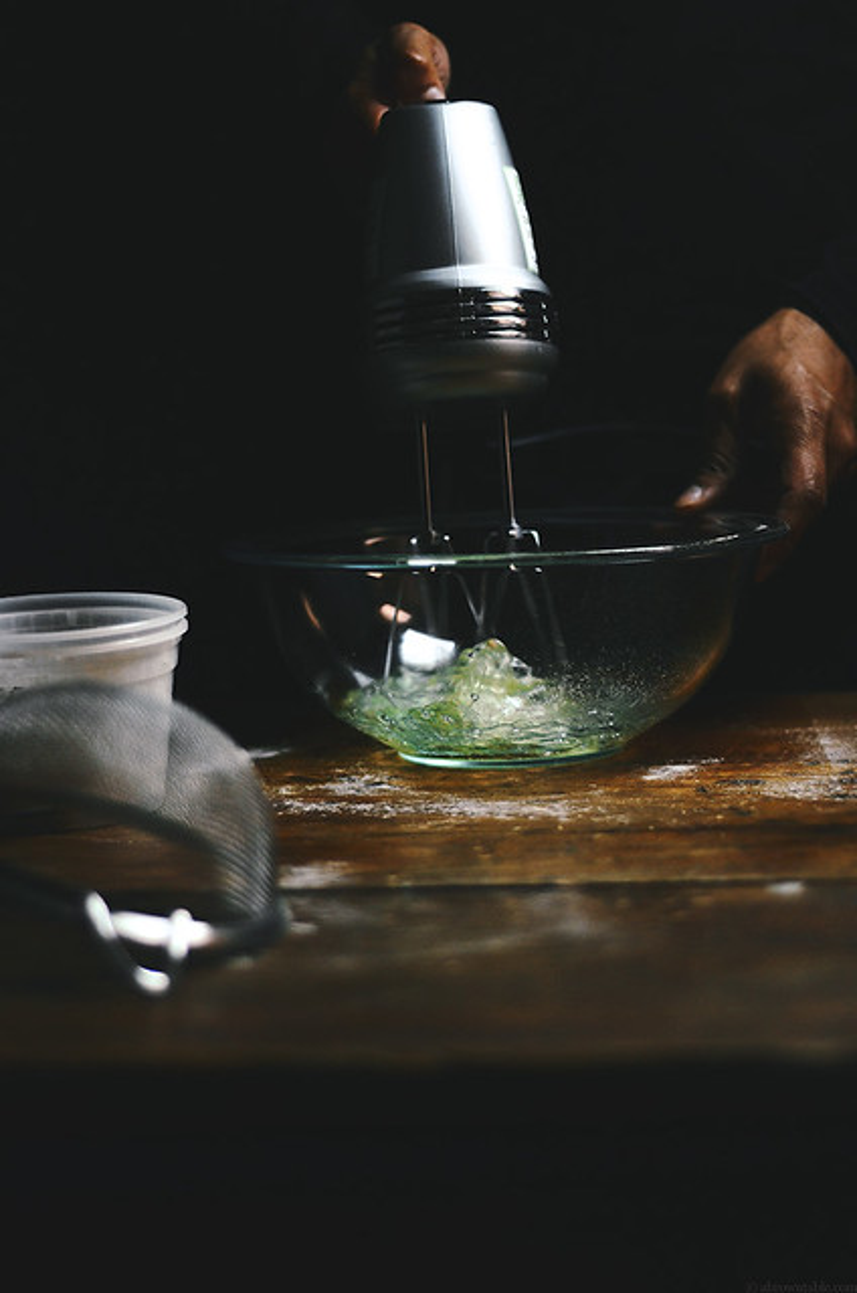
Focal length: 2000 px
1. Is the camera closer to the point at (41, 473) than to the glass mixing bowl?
no
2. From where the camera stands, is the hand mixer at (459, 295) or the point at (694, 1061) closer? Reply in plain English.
the point at (694, 1061)
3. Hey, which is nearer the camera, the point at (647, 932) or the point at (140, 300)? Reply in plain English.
Closer: the point at (647, 932)
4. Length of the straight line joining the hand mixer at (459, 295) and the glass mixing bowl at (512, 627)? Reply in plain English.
I get 184 mm.
